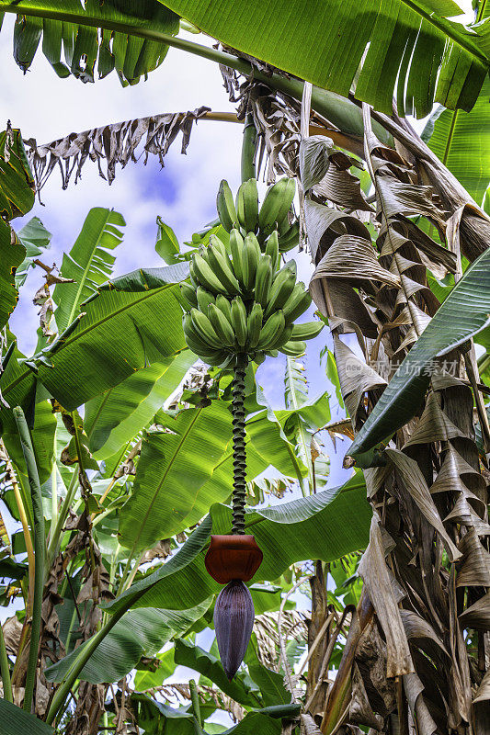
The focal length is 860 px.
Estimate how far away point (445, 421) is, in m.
2.088
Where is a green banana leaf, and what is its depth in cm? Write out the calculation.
Position in the image: (275, 537)
Endpoints: (102, 605), (367, 504)
Size in the image = √((367 − 102)² + (605 − 504)²) = 284 px
Physical size ≈ 92.5 cm
Distance = focal length × physical size / size in the image = 860 × 92.5 / 284 = 280.1 cm
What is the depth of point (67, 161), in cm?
361.2
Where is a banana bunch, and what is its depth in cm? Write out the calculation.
Position in the image: (244, 299)
Endpoints: (245, 182), (256, 362)
Size in the image = √((256 − 245)² + (362 − 182)²) = 180 px
Physical size ≈ 51.0 cm
Distance = focal length × physical size / size in the image = 860 × 51.0 / 180 = 243.7 cm
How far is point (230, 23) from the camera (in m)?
2.613
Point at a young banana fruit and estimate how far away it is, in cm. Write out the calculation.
Position in the image: (276, 205)
Endpoints: (261, 237), (290, 178)
Size in the image = √((290 − 261)² + (237 − 178)²) = 66 px
Physical size ≈ 19.7 cm
Distance = focal length × physical size / size in the image = 860 × 19.7 / 66 = 256.7 cm
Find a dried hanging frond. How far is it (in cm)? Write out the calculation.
Position in the image: (110, 145)
Endpoints: (31, 165), (208, 110)
Size in the image = √((208 − 31)² + (165 − 110)²) = 185 px
Physical size ≈ 77.3 cm
Distance = focal length × physical size / size in the image = 860 × 77.3 / 185 = 359.3 cm
